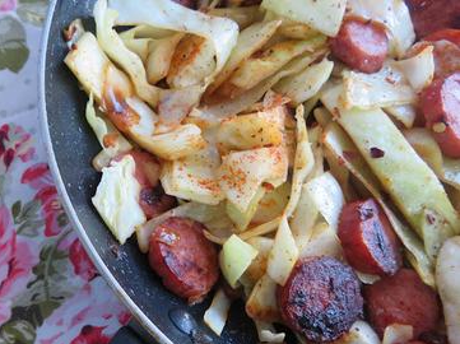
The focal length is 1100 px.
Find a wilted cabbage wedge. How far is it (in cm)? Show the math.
Location: (251, 173)
Edges: (222, 190), (284, 153)
Size in pixels = √((284 − 222)² + (190 − 153)²) = 72 px
Physical size ≈ 2.8 cm
Depth = focal length × physical size ÷ size in pixels = 1100 × 2.8 ÷ 72 = 42.8 cm
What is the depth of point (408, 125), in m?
0.445
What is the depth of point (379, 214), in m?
0.426
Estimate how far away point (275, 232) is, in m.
0.427
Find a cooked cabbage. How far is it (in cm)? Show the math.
Location: (372, 187)
Edges: (326, 125), (435, 283)
Size in pixels = √((435 − 326)² + (283 − 125)²) = 192 px
Physical size ≈ 7.6 cm
Depth = focal length × physical size ÷ size in pixels = 1100 × 7.6 ÷ 192 = 43.5 cm
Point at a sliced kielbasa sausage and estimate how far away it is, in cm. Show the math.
Location: (321, 298)
Edges: (305, 336), (337, 260)
Size in pixels = √((337 − 305)² + (336 − 260)²) = 82 px
Physical size ≈ 3.1 cm
Depth = focal length × physical size ÷ size in pixels = 1100 × 3.1 ÷ 82 = 41.6 cm
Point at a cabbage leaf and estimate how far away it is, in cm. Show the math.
Location: (120, 199)
Edges: (117, 162), (122, 243)
Size in pixels = √((122 − 117)² + (243 − 162)²) = 81 px
Physical size ≈ 3.1 cm
Depth = focal length × physical size ÷ size in pixels = 1100 × 3.1 ÷ 81 = 42.1 cm
